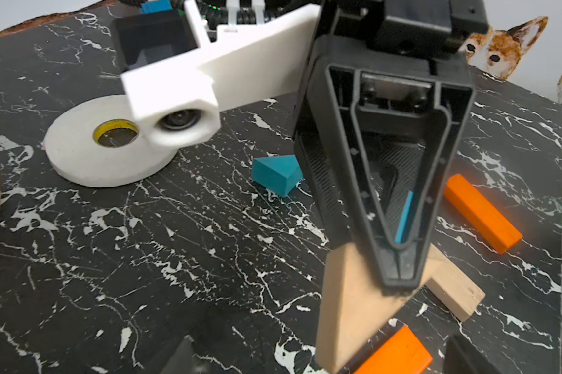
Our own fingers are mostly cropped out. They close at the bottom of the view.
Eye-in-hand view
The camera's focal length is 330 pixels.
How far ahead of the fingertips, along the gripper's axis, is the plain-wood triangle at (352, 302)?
0.019 metres.
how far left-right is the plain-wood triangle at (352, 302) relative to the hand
Right by 0.011 metres.
